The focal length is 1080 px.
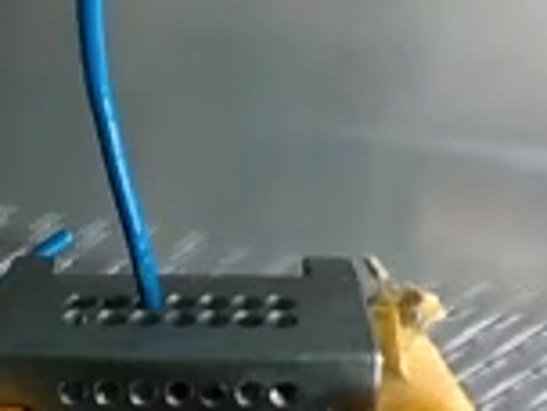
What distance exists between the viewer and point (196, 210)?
448mm

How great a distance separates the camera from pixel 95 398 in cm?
12.4

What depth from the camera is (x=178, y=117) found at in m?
0.44

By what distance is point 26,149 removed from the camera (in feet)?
1.44

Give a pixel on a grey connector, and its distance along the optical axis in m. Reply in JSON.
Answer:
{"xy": [174, 362], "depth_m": 0.122}

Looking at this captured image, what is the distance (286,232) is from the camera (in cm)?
45.1

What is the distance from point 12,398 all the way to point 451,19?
13.28 inches

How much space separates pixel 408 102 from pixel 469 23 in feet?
0.12

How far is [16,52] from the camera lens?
1.409ft

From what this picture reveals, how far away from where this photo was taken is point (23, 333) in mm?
125

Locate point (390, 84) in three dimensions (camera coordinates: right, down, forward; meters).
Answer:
(0.046, -0.047, 0.437)

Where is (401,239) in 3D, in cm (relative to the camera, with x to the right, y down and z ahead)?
(5.3, 1.4, 45.3)

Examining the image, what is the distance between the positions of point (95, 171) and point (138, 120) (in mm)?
28

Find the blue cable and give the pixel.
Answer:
[102, 91]

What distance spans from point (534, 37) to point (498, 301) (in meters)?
0.11

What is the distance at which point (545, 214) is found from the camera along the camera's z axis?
45.2cm
